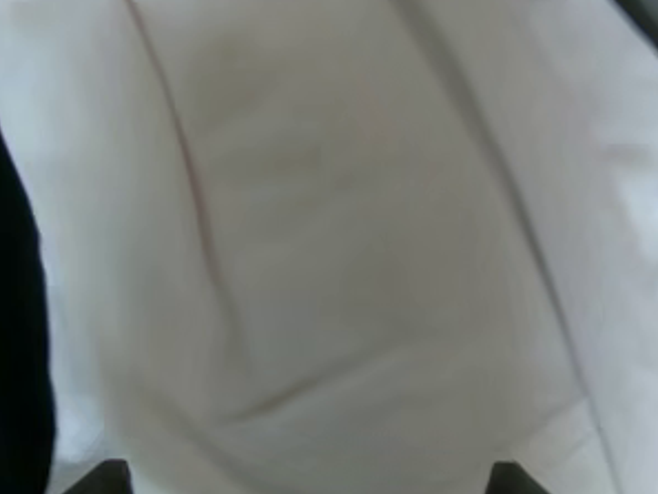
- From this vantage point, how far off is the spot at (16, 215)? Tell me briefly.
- Estimated at 138 mm.
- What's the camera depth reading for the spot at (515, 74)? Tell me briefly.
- Close to 141 mm.
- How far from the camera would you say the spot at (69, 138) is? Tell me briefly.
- Close to 140 mm.
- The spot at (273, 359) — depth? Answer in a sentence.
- The depth is 136 mm.
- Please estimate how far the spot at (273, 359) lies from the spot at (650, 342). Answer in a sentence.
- They're about 70 mm apart.
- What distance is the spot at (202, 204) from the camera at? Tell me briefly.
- 141 mm.
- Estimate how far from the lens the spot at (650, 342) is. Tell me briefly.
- 134 mm, roughly.
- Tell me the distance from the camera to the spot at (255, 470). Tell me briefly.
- Around 133 mm.
